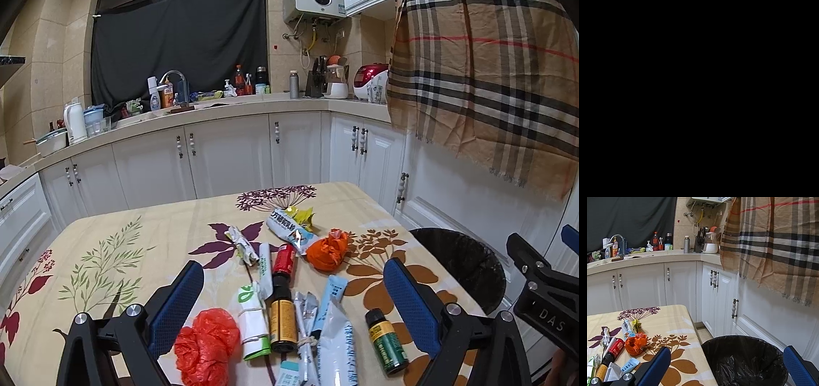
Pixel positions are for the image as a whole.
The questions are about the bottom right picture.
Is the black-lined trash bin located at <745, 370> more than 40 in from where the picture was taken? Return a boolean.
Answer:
false
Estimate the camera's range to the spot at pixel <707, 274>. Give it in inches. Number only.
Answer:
45.1
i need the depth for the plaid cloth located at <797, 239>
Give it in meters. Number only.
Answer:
0.308
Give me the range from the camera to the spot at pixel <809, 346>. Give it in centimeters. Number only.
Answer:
32.1
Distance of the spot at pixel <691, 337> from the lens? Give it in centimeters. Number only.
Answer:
32.4
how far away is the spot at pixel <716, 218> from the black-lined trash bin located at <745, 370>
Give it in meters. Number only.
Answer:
1.757
